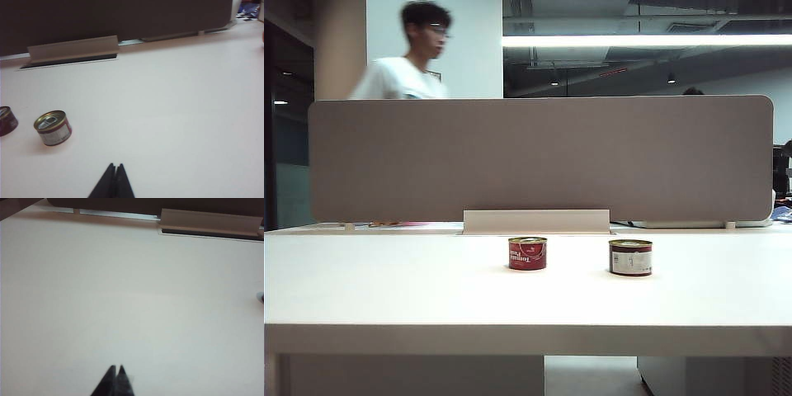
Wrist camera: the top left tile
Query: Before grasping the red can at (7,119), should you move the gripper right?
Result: No.
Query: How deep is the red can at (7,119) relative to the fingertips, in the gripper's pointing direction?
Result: 8.9 inches.
